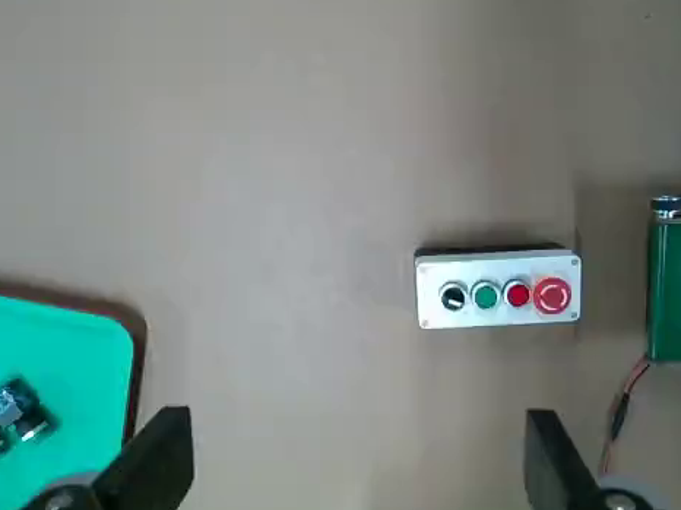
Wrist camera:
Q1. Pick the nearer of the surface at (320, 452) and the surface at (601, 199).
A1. The surface at (601, 199).

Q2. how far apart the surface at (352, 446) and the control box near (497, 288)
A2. 281 mm.

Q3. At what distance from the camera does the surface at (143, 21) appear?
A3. 617 mm.

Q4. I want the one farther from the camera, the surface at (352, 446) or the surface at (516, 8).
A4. The surface at (352, 446).

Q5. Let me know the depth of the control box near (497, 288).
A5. 574 mm.

